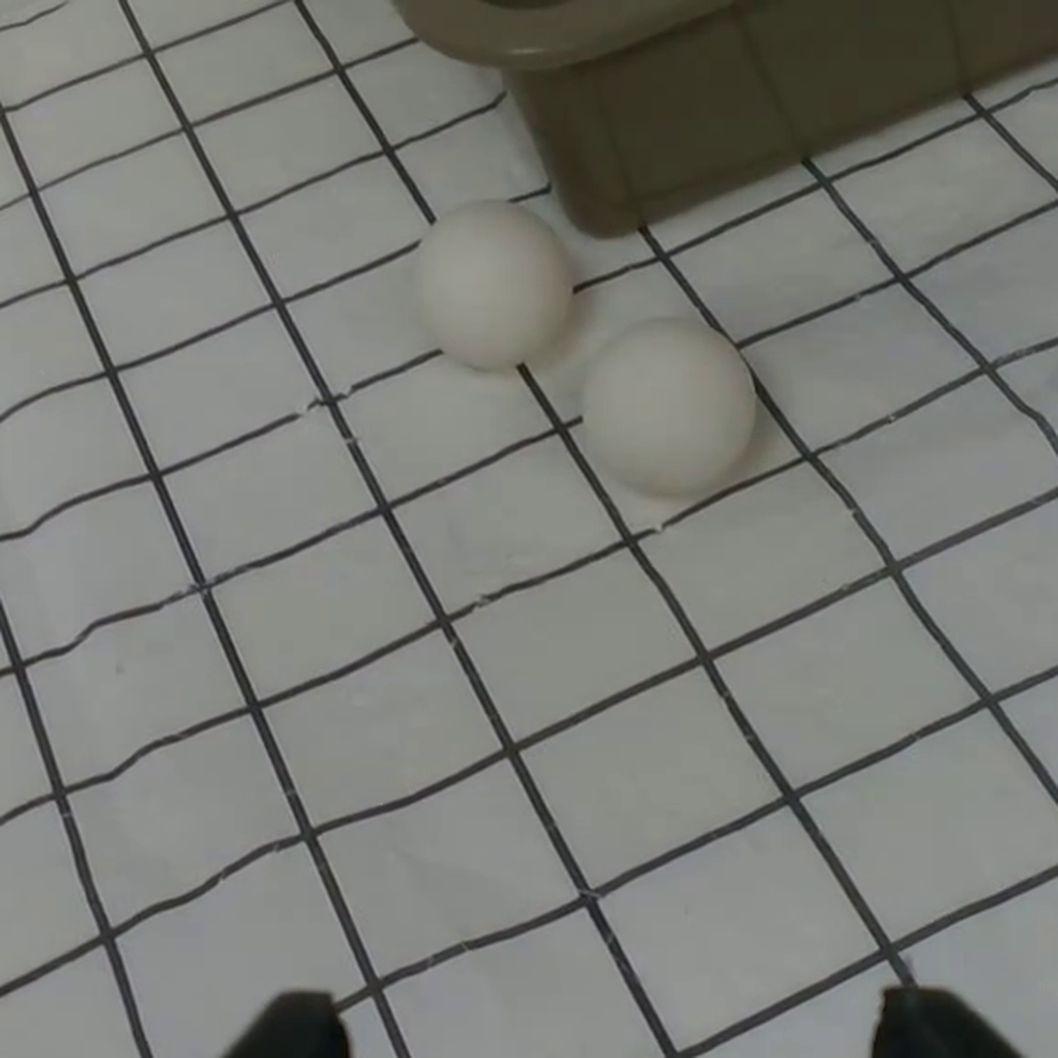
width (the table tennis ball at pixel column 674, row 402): 1.6 in.
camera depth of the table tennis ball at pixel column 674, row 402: 15.0 in.
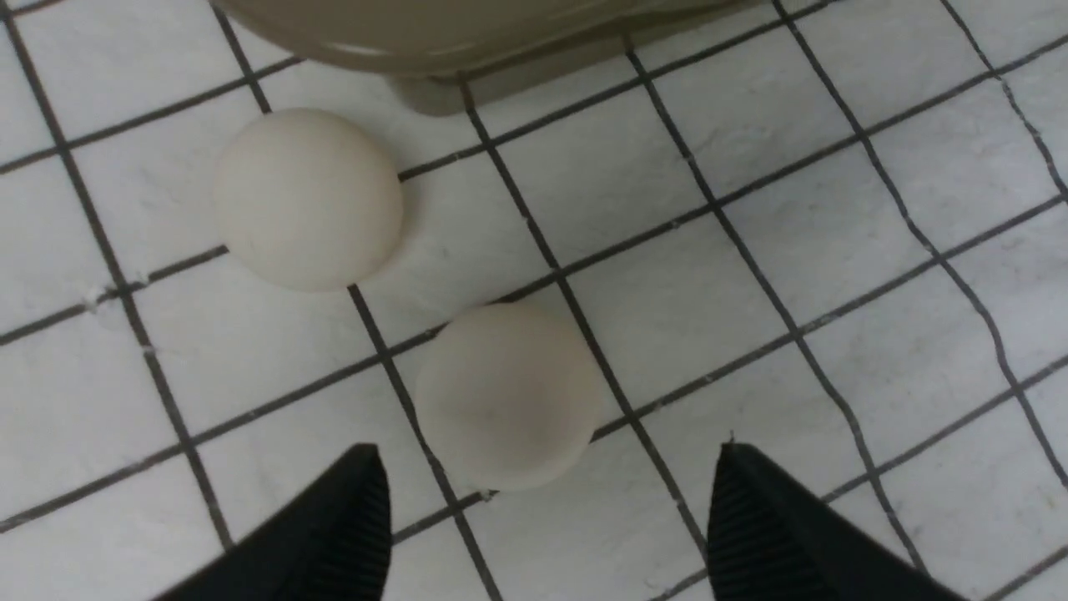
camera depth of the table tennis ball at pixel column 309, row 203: 6.3 in.
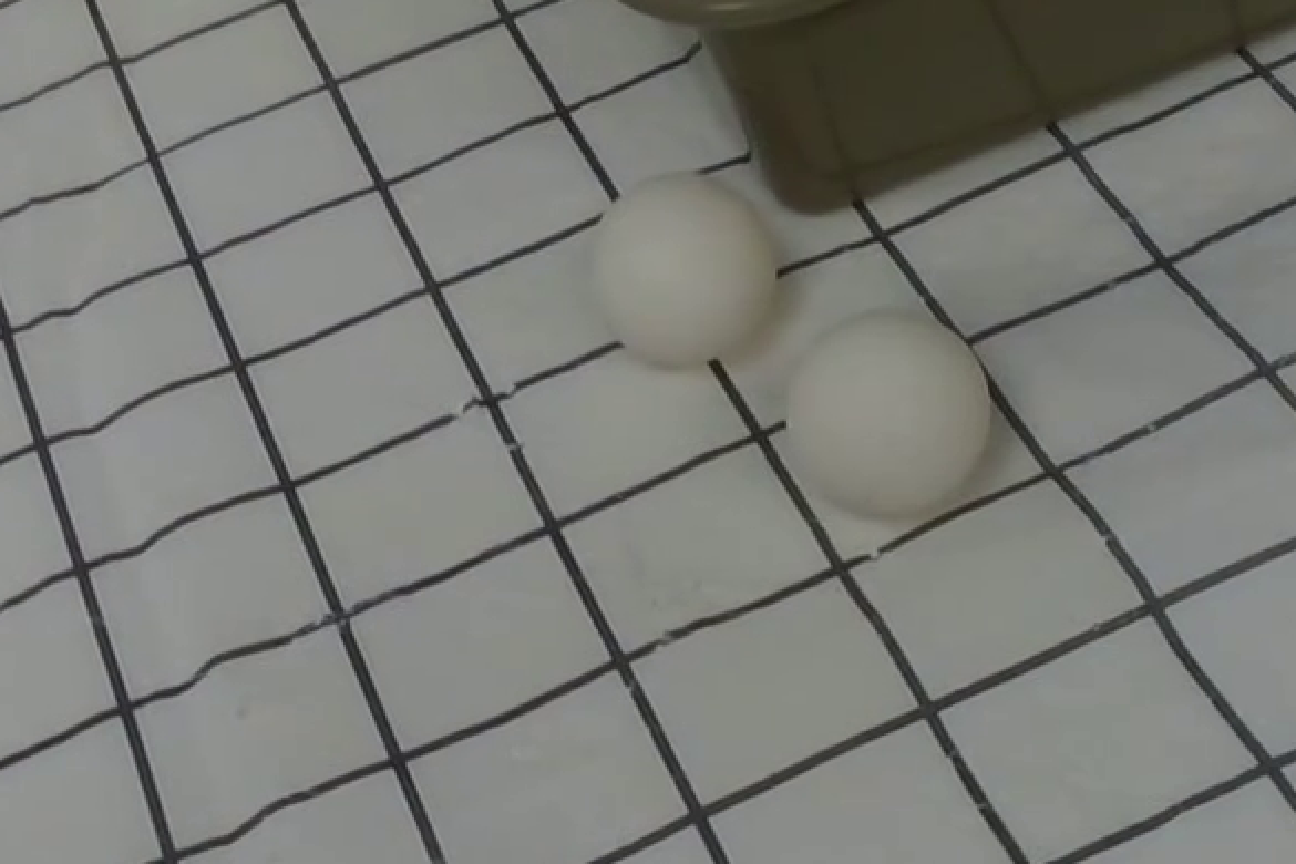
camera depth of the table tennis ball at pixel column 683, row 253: 16.4 in.
